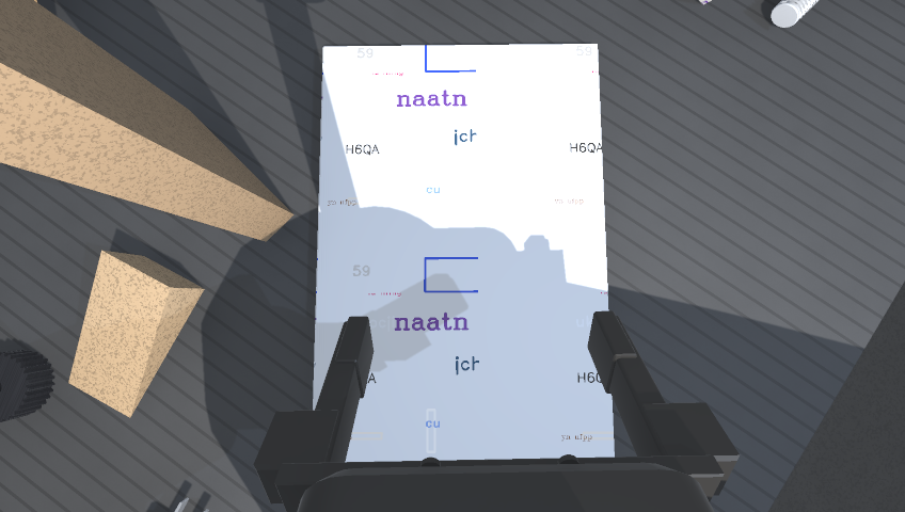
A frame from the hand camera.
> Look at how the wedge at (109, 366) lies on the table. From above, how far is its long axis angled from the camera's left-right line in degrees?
62
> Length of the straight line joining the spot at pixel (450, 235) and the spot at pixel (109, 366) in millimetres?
208
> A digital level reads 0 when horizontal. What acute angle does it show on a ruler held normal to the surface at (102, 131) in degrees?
0
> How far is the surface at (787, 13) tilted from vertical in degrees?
0
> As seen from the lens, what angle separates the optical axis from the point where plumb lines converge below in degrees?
6
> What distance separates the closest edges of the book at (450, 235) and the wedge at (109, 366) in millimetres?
70
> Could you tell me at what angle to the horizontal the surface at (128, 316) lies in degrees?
20
